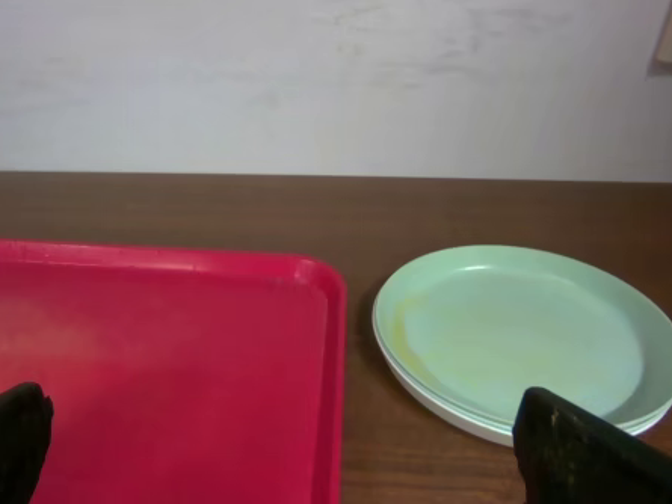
- If the gripper moves 50 cm in the direction it points, is it still short of the plate at (506, 320), or not?
(a) No
(b) Yes
- a
- Please find the distance between the tray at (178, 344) and the gripper's fingertips.
(a) 134.1 cm
(b) 79.0 cm
(c) 27.5 cm
(d) 46.6 cm
- c
- Tell me the sideways distance I'd have to cover to line up with the plate at (506, 320).
(a) 16.5 cm right
(b) 16.5 cm left
- a
